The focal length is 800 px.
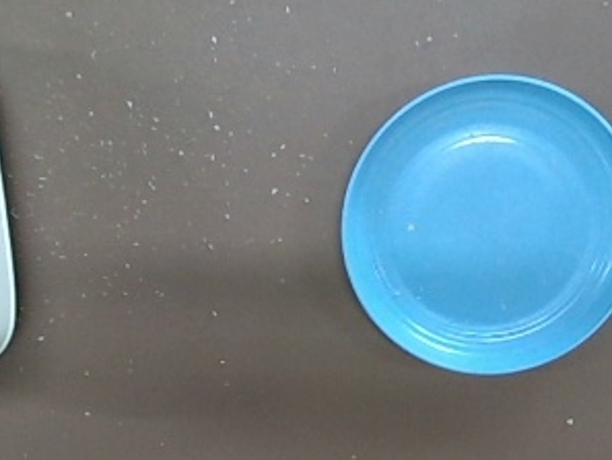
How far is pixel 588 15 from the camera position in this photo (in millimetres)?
521

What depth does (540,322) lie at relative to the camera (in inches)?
21.19

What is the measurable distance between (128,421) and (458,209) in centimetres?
28.3

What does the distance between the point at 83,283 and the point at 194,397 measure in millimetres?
113

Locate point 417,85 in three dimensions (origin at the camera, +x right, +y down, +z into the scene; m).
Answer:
(0.074, -0.094, 0.535)

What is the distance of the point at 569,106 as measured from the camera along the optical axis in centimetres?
50.7

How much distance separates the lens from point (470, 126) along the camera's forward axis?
1.722 ft

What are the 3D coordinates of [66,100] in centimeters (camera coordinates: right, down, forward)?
(-15.8, -8.5, 54.9)

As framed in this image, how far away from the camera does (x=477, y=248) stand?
0.539m

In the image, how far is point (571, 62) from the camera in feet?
1.725

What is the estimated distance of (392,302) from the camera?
0.544m

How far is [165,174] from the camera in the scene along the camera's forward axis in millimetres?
553

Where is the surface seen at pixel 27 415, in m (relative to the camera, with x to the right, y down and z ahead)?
(-0.205, 0.137, 0.587)

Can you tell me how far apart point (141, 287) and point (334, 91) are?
0.191 meters

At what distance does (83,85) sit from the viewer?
54.7cm

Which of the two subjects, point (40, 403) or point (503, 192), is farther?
point (40, 403)

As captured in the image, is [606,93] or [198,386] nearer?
[606,93]

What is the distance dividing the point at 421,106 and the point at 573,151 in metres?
0.104

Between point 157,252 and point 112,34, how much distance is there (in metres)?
0.146

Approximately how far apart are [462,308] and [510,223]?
0.066 m

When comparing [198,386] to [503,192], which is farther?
[198,386]
